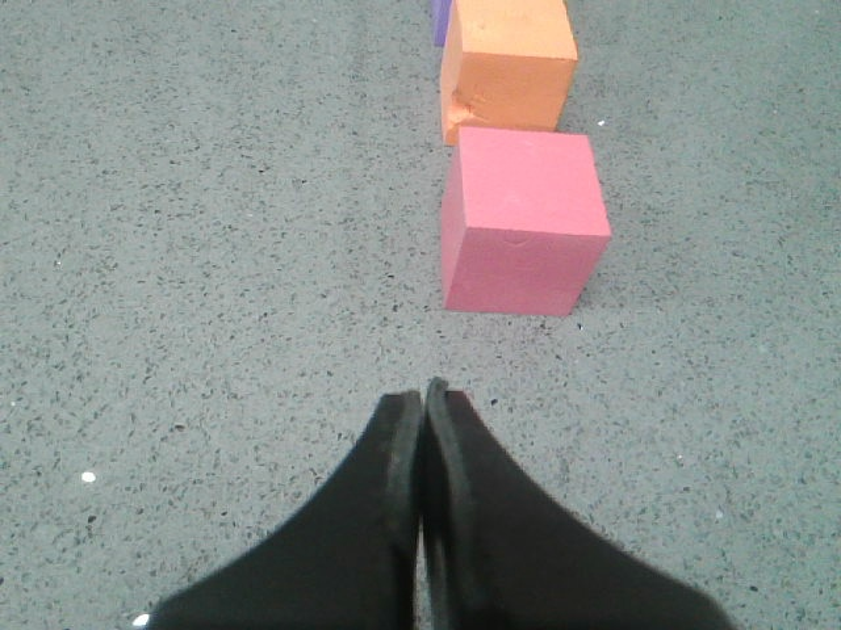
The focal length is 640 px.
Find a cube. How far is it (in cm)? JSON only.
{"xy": [523, 217], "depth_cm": 25.7}
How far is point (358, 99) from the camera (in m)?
0.38
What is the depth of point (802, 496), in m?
0.26
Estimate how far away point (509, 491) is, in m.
0.08
